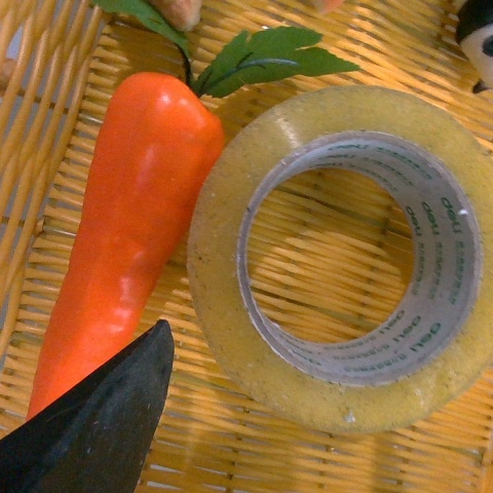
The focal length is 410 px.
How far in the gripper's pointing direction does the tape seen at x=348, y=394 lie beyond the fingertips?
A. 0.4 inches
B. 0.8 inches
A
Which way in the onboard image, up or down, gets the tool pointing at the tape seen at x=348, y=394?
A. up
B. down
B
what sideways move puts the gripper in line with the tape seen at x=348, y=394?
0.3 inches to the right
